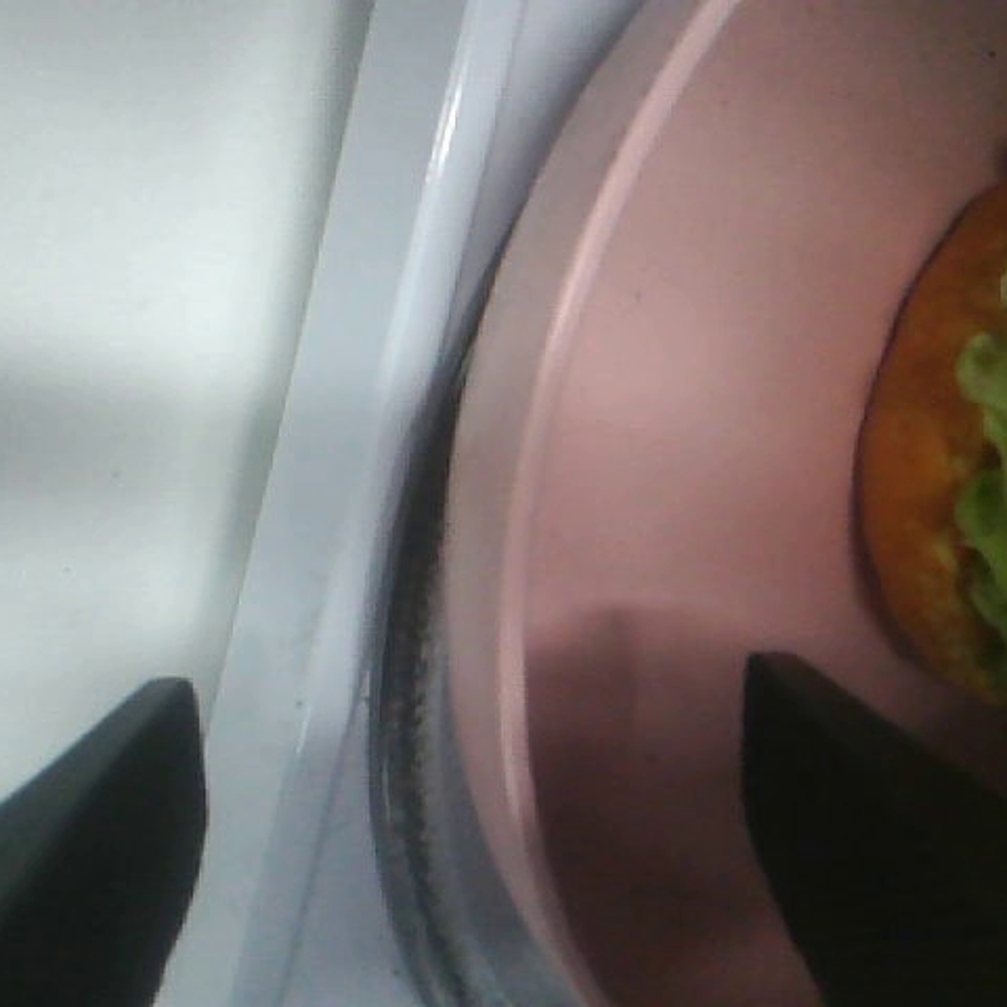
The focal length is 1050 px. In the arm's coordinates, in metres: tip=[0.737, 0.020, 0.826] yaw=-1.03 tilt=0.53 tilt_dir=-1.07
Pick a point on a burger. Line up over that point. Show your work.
Burger: pixel (995, 445)
Spot straight below the gripper: (436, 709)
Error right in the picture ~ 0.089 m
Error up in the picture ~ 0.020 m
Picture right, in the arm's axes = (cos(yaw), sin(yaw)) = (cos(-1.03), sin(-1.03)) = (0.515, -0.857)
Picture up, in the arm's axes = (-sin(yaw), cos(yaw)) = (0.857, 0.515)
Move = error right * picture right + error up * picture up = 0.089 * (0.515, -0.857) + 0.020 * (0.857, 0.515) = (0.063, -0.066) m
New position = tip + move = (0.737, 0.020) + (0.063, -0.066) = (0.800, -0.046) m
Distance to move = sqrt(0.063**2 + (-0.066)**2) = 0.091 m
Lined up before the move (within 0.02 m)? 0.091 >= 0.02, so no
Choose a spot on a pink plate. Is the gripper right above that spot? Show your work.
Pink plate: pixel (762, 166)
Spot straight below the gripper: (436, 709)
Error right in the picture ~ 0.067 m
Error up in the picture ~ 0.058 m
Picture right, in the arm's axes = (cos(yaw), sin(yaw)) = (cos(-1.03), sin(-1.03)) = (0.515, -0.857)
Picture up, in the arm's axes = (-sin(yaw), cos(yaw)) = (0.857, 0.515)
Move = error right * picture right + error up * picture up = 0.067 * (0.515, -0.857) + 0.058 * (0.857, 0.515) = (0.084, -0.028) m
New position = tip + move = (0.737, 0.020) + (0.084, -0.028) = (0.821, -0.008) m
Distance to move = sqrt(0.084**2 + (-0.028)**2) = 0.089 m
Lined up (within 0.02 m)? 0.089 >= 0.02, so no
